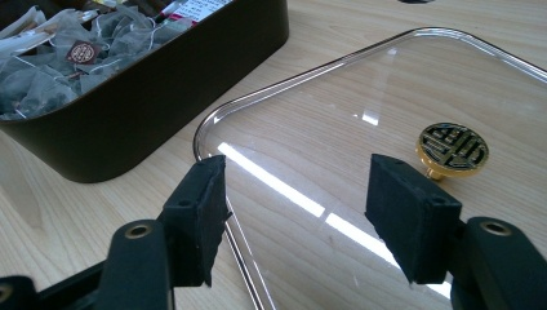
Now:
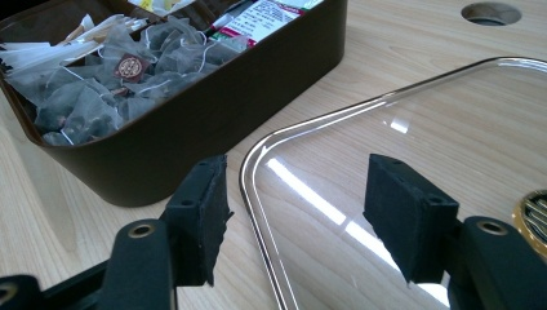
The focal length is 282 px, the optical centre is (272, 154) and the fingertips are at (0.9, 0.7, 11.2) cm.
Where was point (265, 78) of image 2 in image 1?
[211, 55]
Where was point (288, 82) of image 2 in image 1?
[235, 59]
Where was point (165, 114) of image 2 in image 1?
[117, 86]
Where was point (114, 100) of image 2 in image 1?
[68, 82]
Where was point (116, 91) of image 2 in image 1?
[70, 75]
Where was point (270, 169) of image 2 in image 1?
[222, 137]
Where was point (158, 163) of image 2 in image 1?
[114, 135]
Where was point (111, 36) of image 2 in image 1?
[62, 26]
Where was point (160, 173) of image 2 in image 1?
[118, 146]
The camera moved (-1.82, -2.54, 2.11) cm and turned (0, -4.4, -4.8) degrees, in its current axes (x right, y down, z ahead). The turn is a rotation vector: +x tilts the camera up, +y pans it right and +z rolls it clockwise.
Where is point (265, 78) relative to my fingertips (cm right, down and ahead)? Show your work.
Same point in image 1: (211, 55)
Lens distortion: small
Without the rotation = (211, 55) rotated by (0, 4.4, 4.8) degrees = (242, 52)
Disparity in y = 52 - 78 = -26 px
Pixels from centre = 52 - 154 = -102 px
Depth = (focal length * move down - pixels from centre * move ahead) / disparity = (282 * (-2.54) - (-102) * 2.11) / (-26) = (-716.28 - (-215.22)) / (-26) = -501.06 / (-26) = 19.3 cm
Right of the camera = (x - centre x) * depth / focal length = (265 - 272) * 19.3 / 282 = -0.5 cm
Down from the camera = (y - centre y) * depth / focal length = (78 - 154) * 19.3 / 282 = -5.2 cm
Offset = (right, down, depth) - fingertips = (-0.5, -5.2, 19.3) - (0.9, 0.7, 11.2) = (-1.4, -5.9, 8.1) cm
If I closed now, would that point be between the fingertips? no
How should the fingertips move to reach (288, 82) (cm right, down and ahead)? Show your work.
Same point in image 1: (235, 59)
Lens distortion: small
Without the rotation = (235, 59) rotated by (0, 4.4, 4.8) degrees = (265, 58)
Disparity in y = 58 - 82 = -24 px
Pixels from centre = 58 - 154 = -96 px
Depth = (focal length * move down - pixels from centre * move ahead) / disparity = (282 * (-2.54) - (-96) * 2.11) / (-24) = (-716.28 - (-202.56)) / (-24) = -513.72 / (-24) = 21.4 cm
Right of the camera = (x - centre x) * depth / focal length = (288 - 272) * 21.4 / 282 = 1.2 cm
Down from the camera = (y - centre y) * depth / focal length = (82 - 154) * 21.4 / 282 = -5.5 cm
Offset = (right, down, depth) - fingertips = (1.2, -5.5, 21.4) - (0.9, 0.7, 11.2) = (0.3, -6.2, 10.2) cm
If I closed now, would that point be between the fingertips? no
